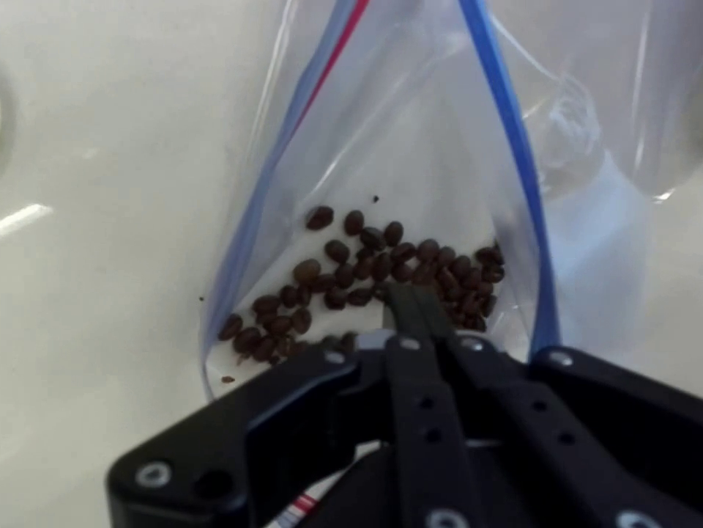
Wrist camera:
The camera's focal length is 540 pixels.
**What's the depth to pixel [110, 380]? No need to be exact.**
0.18 m

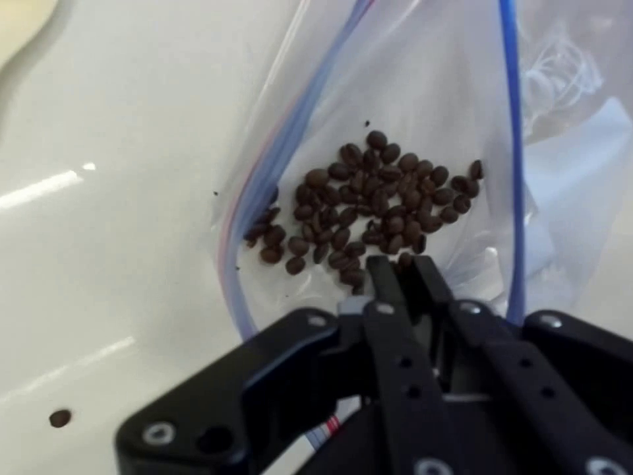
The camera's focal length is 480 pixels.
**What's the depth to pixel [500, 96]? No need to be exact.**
0.23 m

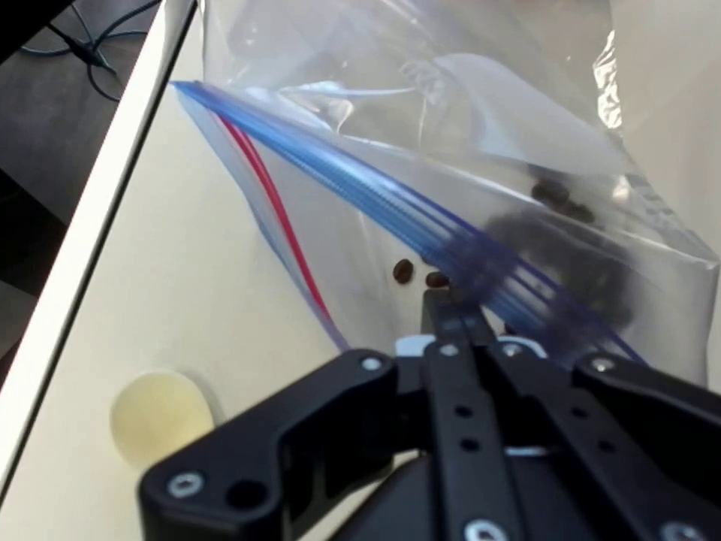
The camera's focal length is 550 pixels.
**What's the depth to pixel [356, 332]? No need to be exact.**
0.24 m

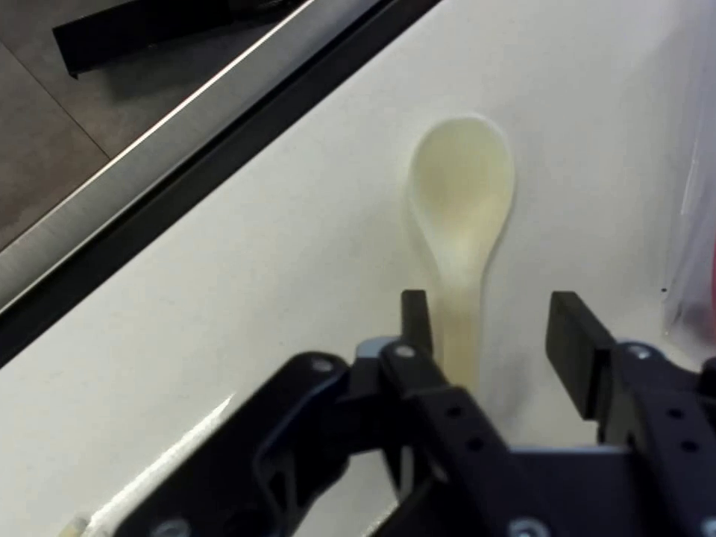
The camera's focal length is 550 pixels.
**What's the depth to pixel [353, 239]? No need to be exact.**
0.19 m

